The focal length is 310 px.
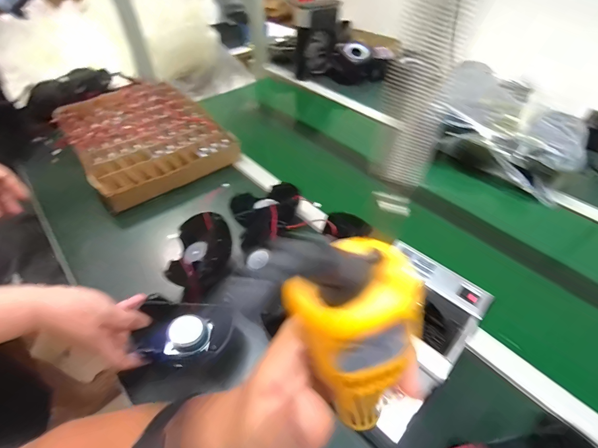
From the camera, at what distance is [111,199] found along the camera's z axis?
0.646m

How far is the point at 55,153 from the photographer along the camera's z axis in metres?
0.803

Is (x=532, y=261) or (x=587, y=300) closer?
(x=587, y=300)

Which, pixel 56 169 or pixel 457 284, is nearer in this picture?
pixel 457 284

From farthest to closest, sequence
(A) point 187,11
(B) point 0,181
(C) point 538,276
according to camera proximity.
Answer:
(A) point 187,11 → (C) point 538,276 → (B) point 0,181

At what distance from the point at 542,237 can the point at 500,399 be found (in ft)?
2.136

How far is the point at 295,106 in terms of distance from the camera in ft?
4.027

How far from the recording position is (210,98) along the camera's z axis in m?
1.177

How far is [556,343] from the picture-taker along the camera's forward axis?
782mm

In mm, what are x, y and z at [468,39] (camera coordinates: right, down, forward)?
(513, -560, 942)

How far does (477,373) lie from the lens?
1.432ft

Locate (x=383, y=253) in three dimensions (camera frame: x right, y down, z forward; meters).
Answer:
(0.027, 0.009, 0.100)

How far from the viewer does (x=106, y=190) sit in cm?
63.9

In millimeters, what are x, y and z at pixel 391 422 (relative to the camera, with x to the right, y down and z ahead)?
(97, 208, 327)

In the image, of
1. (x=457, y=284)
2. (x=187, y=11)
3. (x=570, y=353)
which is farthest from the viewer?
(x=187, y=11)

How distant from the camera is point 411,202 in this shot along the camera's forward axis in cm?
107.4

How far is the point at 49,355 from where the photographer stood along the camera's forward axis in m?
0.353

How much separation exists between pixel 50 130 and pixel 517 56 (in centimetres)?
135.7

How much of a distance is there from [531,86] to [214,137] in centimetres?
91.9

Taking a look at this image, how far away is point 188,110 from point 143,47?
0.955 ft

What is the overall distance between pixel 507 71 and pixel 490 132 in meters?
0.391

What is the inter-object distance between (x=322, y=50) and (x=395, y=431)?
3.706 ft
